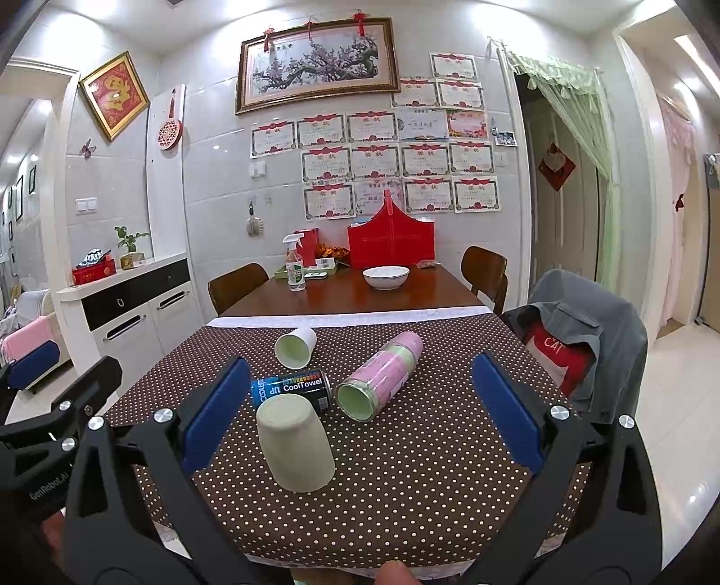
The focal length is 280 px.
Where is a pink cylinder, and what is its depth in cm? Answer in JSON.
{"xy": [383, 374], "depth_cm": 38.0}
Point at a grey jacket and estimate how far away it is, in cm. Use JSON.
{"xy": [581, 329], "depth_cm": 54.9}
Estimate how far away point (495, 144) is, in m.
1.34
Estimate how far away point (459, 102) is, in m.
1.29
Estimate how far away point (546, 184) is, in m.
1.97
